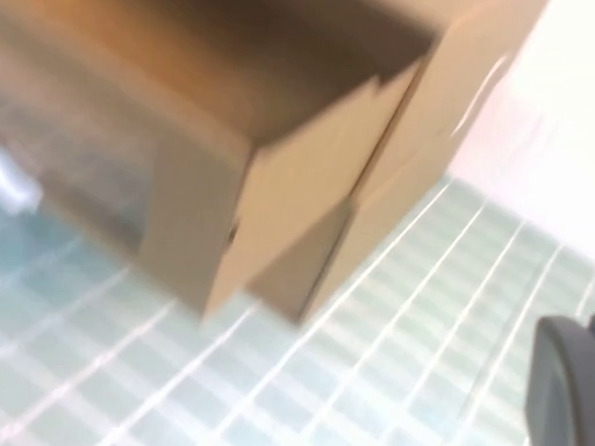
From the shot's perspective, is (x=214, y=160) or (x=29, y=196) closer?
(x=214, y=160)

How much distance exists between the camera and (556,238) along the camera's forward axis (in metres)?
0.798

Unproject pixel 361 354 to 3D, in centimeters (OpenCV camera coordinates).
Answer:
(5.3, 10.9, 57.8)

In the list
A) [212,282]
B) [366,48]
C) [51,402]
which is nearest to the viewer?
[212,282]

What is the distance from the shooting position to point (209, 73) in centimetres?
53.4

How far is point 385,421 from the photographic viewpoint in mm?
534

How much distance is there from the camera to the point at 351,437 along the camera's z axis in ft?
1.683

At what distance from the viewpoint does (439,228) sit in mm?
756

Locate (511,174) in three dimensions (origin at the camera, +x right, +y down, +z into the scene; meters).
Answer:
(0.243, -0.055, 0.792)

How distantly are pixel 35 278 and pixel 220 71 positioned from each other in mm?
208

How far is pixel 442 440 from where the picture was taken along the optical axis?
538 millimetres

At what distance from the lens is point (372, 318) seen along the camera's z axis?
61.5cm

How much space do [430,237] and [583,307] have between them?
0.572 ft

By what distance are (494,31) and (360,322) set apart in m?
0.260

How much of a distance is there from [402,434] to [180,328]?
0.187 meters

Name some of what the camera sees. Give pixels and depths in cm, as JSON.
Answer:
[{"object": "handle", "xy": [8, 182], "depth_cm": 38.9}, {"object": "box", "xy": [289, 188], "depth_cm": 35.2}]

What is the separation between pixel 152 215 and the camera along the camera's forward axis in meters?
0.345
